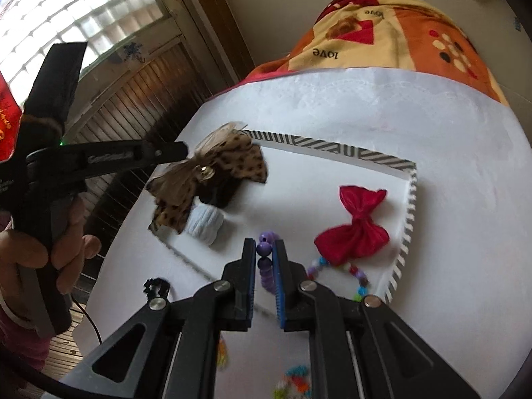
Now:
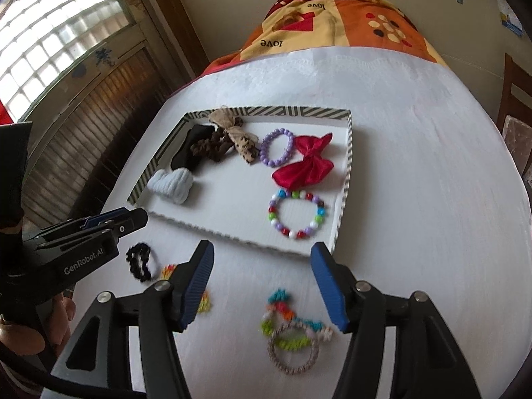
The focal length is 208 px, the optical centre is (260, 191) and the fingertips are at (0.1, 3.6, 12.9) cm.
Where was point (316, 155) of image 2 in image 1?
[367, 217]
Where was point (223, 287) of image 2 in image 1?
[241, 349]
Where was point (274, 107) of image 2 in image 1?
[327, 143]
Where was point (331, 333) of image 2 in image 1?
out of view
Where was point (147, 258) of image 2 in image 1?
[166, 295]
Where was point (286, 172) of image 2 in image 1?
[332, 238]
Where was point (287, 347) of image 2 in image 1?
out of view
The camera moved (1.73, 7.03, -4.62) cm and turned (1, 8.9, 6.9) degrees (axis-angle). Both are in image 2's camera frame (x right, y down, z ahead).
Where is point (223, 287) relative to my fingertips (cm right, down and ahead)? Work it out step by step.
In image 1: (241, 349)
Lens distortion: too large to triangulate
Depth: about 22.6 cm
Right of the camera: about -4.4 cm
Down from the camera: about 11.5 cm
From the fingertips = (right, down, depth) - fingertips = (-4.4, 11.5, 22.6) - (0.1, 3.6, 12.9) = (-4.5, 7.9, 9.7) cm
Between the fingers? no
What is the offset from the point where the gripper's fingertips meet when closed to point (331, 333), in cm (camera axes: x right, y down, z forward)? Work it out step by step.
In image 1: out of view, so can't triangulate
Depth: about 16.3 cm
Right of the camera: about 7.1 cm
Down from the camera: about 14.1 cm
From the fingertips = (right, down, depth) - fingertips = (7.1, 14.1, 16.3) - (0.1, 3.6, 12.9) = (7.0, 10.5, 3.4) cm
Between the fingers? no
